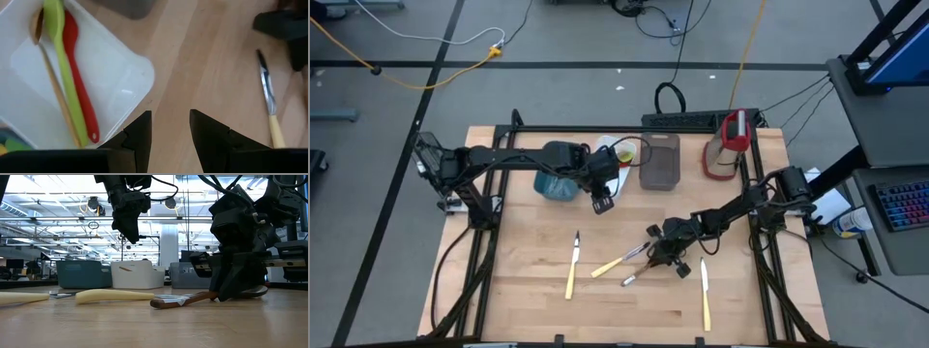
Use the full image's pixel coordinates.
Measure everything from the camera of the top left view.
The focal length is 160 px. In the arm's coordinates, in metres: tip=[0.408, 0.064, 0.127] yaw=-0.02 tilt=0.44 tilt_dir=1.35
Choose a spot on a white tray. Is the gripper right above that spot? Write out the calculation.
White tray: at (120, 82)
Where the gripper would land: (154, 107)
Gap right in the picture: about -0.052 m
Gap up in the picture: about 0.039 m
Picture right, in the arm's axes = (cos(yaw), sin(yaw)) = (cos(-0.02), sin(-0.02)) = (1.000, -0.020)
Picture up, in the arm's axes = (-sin(yaw), cos(yaw)) = (0.020, 1.000)
Move = gap right * picture right + gap up * picture up = -0.052 * (1.000, -0.020) + 0.039 * (0.020, 1.000) = (-0.051, 0.040) m
Goal = tip + move = (0.408, 0.064) + (-0.051, 0.040) = (0.357, 0.104) m
Distance to move = sqrt((-0.051)^2 + 0.040^2) = 0.065 m
Lined up (within 0.02 m)? 0.065 >= 0.02, so no
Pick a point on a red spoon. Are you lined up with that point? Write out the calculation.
Red spoon: at (79, 86)
Where the gripper would land: (154, 107)
Gap right in the picture: about -0.103 m
Gap up in the picture: about 0.030 m
Picture right, in the arm's axes = (cos(yaw), sin(yaw)) = (cos(-0.02), sin(-0.02)) = (1.000, -0.020)
Picture up, in the arm's axes = (-sin(yaw), cos(yaw)) = (0.020, 1.000)
Move = gap right * picture right + gap up * picture up = -0.103 * (1.000, -0.020) + 0.030 * (0.020, 1.000) = (-0.102, 0.032) m
Goal = tip + move = (0.408, 0.064) + (-0.102, 0.032) = (0.306, 0.096) m
Distance to move = sqrt((-0.102)^2 + 0.032^2) = 0.107 m
Lined up (within 0.02 m)? 0.107 >= 0.02, so no
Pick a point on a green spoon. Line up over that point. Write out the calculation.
Green spoon: at (62, 67)
Where the gripper would land: (154, 107)
Gap right in the picture: about -0.118 m
Gap up in the picture: about 0.052 m
Picture right, in the arm's axes = (cos(yaw), sin(yaw)) = (cos(-0.02), sin(-0.02)) = (1.000, -0.020)
Picture up, in the arm's axes = (-sin(yaw), cos(yaw)) = (0.020, 1.000)
Move = gap right * picture right + gap up * picture up = -0.118 * (1.000, -0.020) + 0.052 * (0.020, 1.000) = (-0.117, 0.054) m
Goal = tip + move = (0.408, 0.064) + (-0.117, 0.054) = (0.291, 0.118) m
Distance to move = sqrt((-0.117)^2 + 0.054^2) = 0.129 m
Lined up before the move (within 0.02 m)? 0.129 >= 0.02, so no
